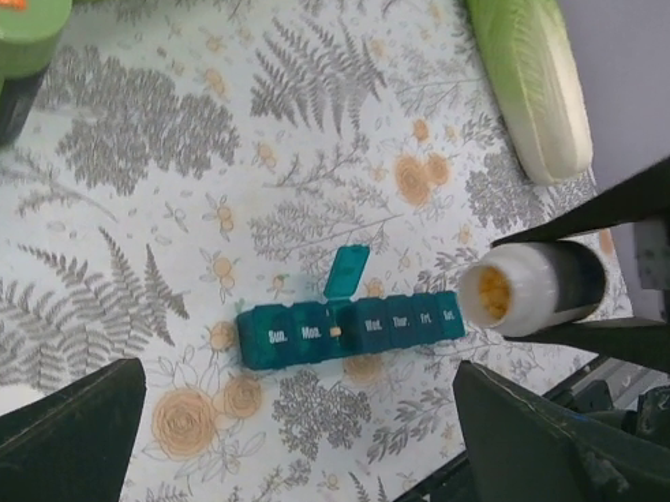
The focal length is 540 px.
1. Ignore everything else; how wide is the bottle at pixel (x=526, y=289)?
1.8 inches
